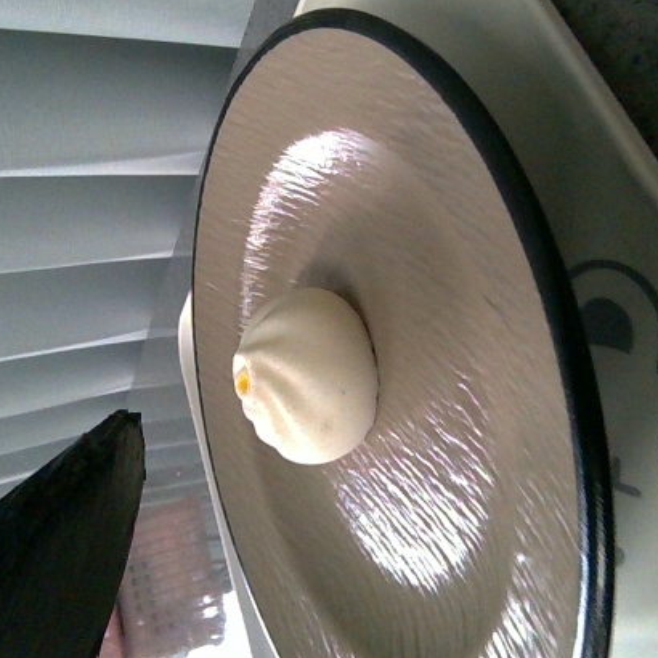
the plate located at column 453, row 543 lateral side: right
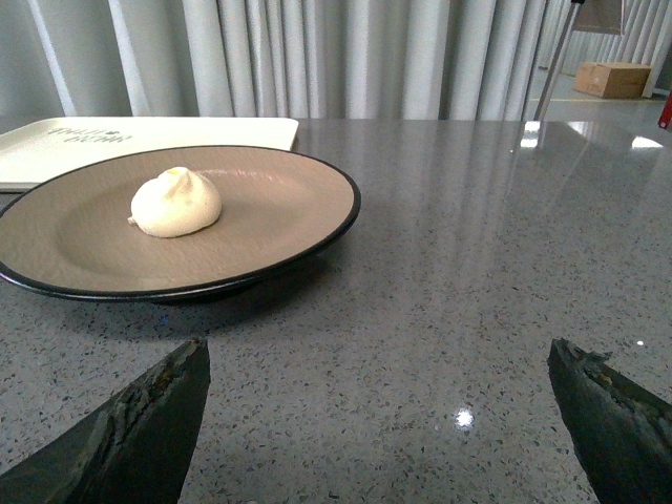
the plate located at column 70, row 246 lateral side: left
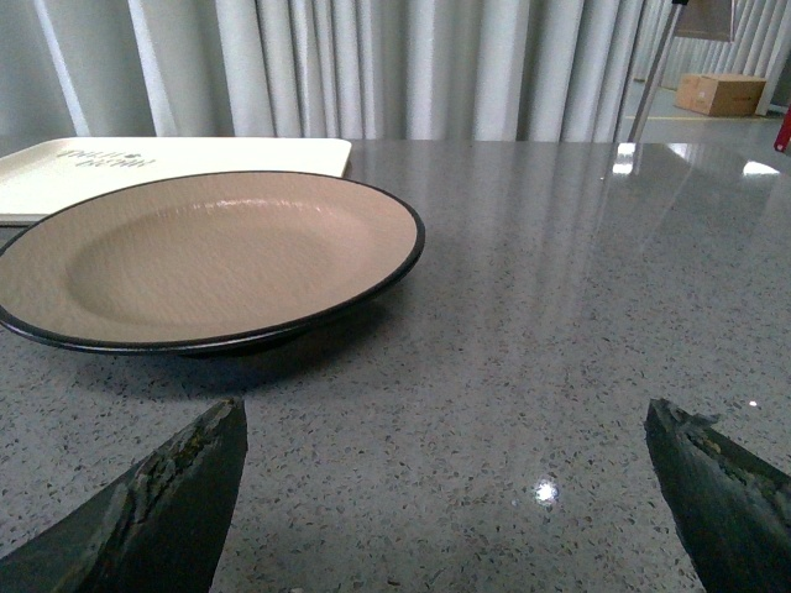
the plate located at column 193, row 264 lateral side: left
